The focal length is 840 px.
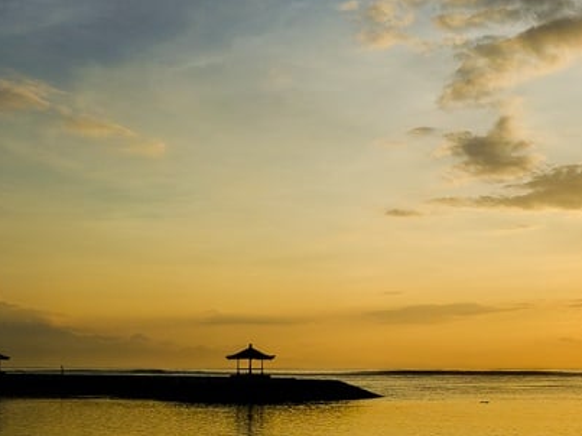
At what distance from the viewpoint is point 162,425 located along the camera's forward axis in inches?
2821

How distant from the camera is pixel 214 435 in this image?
62.3 m

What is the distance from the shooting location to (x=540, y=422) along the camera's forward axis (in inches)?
2968

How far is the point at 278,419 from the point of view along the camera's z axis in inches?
3081

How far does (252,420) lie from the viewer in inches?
3042
